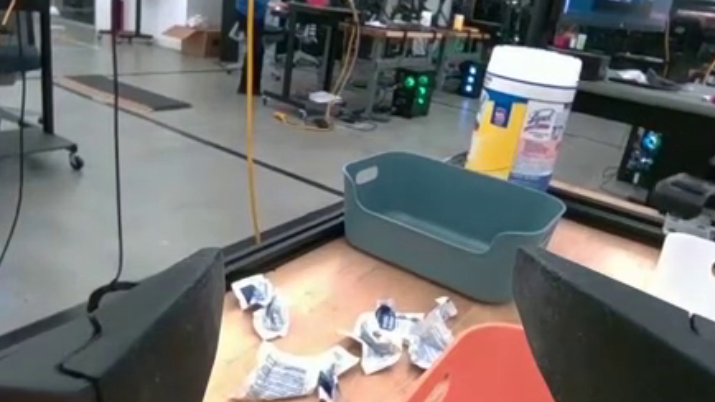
Query: How far from the spot at pixel <397, 259> is the spot at pixel <221, 165>? [metres] Number only.
Result: 2.62
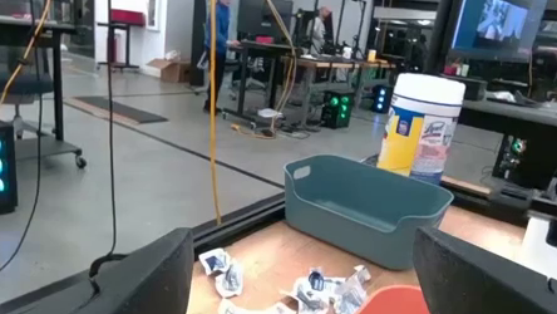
Query: How far from the spot at pixel <29, 13> is the spot at pixel <292, 271>? [metres] Number only.
Result: 2.71
